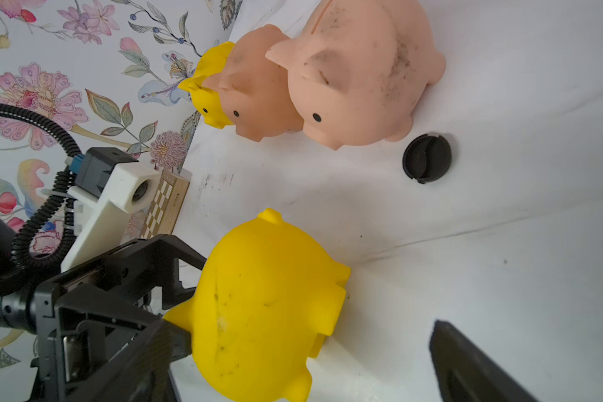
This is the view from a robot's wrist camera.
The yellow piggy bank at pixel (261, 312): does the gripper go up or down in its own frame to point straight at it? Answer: In the gripper's frame, pointing straight at the yellow piggy bank at pixel (261, 312) requires the gripper to move down.
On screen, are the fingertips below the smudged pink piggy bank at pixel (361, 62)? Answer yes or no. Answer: Yes.
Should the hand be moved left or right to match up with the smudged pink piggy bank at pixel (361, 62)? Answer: It's right for the smudged pink piggy bank at pixel (361, 62).
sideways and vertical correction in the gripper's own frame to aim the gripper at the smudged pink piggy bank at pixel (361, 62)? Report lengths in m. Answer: In the end effector's frame, pointing the fingers straight at the smudged pink piggy bank at pixel (361, 62) calls for a shift of 0.038 metres to the right and 0.072 metres up.
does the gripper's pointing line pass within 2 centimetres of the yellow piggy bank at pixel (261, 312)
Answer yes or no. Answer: no
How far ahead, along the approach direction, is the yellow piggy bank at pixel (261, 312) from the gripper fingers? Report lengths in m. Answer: 0.045 metres in the pointing direction.
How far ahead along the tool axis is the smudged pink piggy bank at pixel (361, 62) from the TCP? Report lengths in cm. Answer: 12.6 centimetres along the approach axis.
